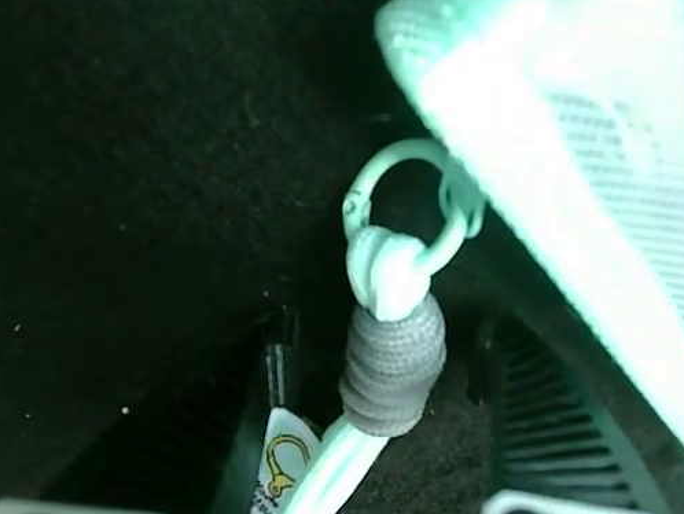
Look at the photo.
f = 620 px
Prompt: If I drew a straight line from the grey-wrapped strap at pixel (393, 349) to the spot at pixel (72, 22), how long would it be?
Response: 8.2 cm.

Prompt: Depth to the grey-wrapped strap at pixel (393, 349), please.
Response: 11.9 cm.

Prompt: If I'm looking through this camera, how far away is the spot at pixel (603, 455)?
Response: 9.2 cm.

Prompt: Say the depth of the spot at pixel (252, 58).
Response: 10.8 cm.

Prompt: Which object, the spot at pixel (541, 270) or the spot at pixel (6, 454), has more distance to the camera?
Response: The spot at pixel (6, 454).

